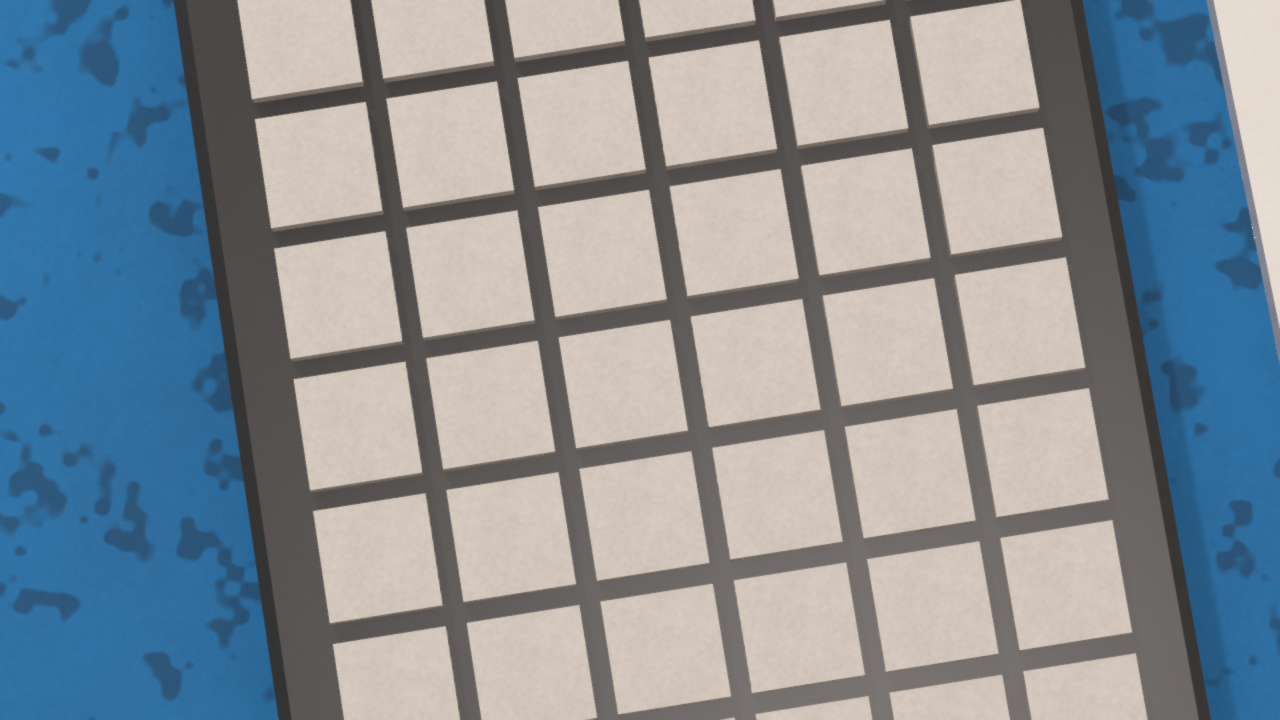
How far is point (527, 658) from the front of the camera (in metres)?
0.566

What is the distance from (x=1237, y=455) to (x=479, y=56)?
0.408 feet

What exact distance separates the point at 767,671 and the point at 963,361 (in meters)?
0.053

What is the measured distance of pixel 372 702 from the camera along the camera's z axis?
1.854 ft

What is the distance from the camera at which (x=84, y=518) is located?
0.586 meters

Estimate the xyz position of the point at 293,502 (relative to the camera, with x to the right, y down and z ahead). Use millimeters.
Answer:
(-49, 20, 572)

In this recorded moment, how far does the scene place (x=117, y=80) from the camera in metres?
0.595

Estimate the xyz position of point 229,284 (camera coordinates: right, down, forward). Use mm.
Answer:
(-59, -11, 577)

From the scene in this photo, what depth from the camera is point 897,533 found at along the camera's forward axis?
569 mm

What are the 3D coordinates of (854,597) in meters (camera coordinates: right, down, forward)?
(0.030, 0.034, 0.570)

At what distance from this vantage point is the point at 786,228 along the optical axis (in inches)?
22.61

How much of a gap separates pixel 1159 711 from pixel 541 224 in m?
0.111

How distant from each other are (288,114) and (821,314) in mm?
81

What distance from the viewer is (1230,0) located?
0.590 m

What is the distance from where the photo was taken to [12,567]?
0.585m

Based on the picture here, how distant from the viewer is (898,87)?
57.7cm

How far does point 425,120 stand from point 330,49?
0.68 inches
